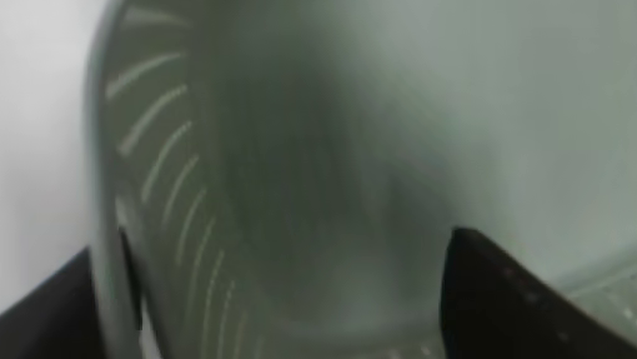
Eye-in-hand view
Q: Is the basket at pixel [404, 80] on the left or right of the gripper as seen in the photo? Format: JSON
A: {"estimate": "right"}
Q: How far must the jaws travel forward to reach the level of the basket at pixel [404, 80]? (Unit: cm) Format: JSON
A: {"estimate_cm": 8.6}
